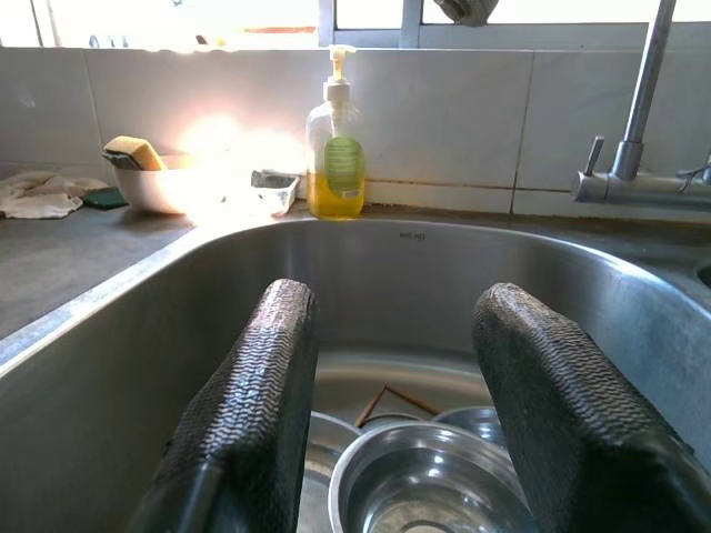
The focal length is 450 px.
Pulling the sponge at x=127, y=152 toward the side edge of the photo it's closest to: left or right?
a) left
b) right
a
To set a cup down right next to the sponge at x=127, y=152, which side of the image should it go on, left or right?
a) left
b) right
a
